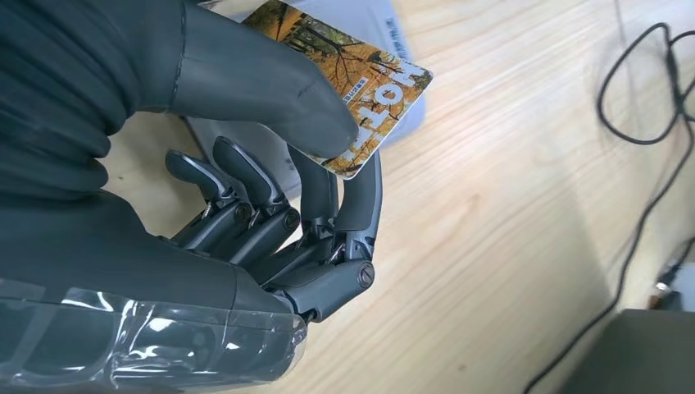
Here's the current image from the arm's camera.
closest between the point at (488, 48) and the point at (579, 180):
The point at (488, 48).
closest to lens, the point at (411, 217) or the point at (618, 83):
The point at (411, 217).
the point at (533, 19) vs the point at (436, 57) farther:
The point at (533, 19).
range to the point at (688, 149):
0.433 m.
